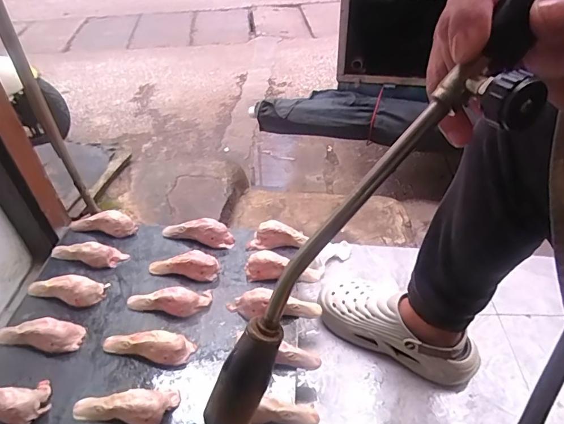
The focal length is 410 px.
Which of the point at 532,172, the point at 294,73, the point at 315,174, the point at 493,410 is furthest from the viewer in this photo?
the point at 294,73

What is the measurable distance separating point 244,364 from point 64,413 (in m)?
0.49

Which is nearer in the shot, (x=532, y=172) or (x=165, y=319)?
(x=532, y=172)

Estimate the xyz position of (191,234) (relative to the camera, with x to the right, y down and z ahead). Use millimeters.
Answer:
(-180, 45, 814)

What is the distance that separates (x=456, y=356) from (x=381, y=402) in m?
0.14

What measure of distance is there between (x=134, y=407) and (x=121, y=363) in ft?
0.34

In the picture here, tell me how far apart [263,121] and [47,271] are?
2.855 ft

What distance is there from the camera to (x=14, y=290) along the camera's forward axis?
80.8cm

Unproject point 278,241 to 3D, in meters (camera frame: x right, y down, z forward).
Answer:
(-0.007, 0.058, 0.796)

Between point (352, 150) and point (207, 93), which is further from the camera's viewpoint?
point (207, 93)

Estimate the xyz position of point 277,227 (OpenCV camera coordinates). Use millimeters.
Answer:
(-9, 30, 784)

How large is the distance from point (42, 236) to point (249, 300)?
48.2cm

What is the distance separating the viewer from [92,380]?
2.020 ft

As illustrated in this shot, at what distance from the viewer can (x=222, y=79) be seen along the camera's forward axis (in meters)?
2.65

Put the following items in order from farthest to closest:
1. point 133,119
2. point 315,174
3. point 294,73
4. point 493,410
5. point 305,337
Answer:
point 294,73, point 133,119, point 315,174, point 305,337, point 493,410

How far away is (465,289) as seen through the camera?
53.9cm

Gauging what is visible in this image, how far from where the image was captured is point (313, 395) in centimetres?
66.8

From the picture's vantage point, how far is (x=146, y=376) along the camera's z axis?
2.045 ft

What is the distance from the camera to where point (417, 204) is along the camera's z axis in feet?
4.86

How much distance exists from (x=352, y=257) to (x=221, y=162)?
1.808 ft

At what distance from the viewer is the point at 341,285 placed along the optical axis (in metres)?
0.74

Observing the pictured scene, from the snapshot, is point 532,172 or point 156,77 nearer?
point 532,172

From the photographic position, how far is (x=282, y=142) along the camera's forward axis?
6.776 ft
